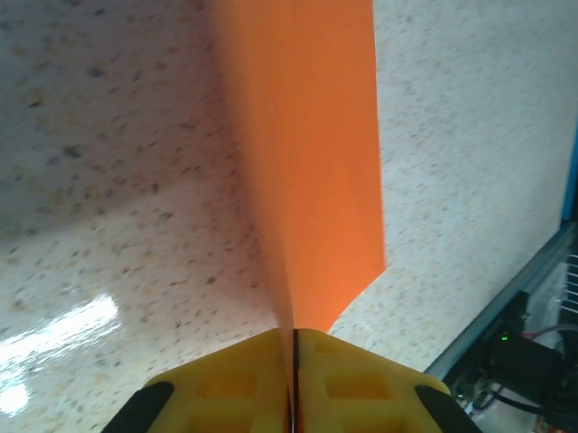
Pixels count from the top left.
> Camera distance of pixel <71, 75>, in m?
0.107 meters.
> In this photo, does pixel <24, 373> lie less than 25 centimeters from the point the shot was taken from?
Yes.
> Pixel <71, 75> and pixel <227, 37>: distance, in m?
0.058 meters.
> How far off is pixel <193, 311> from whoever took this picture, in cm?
15.3 centimeters.
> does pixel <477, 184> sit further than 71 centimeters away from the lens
No.
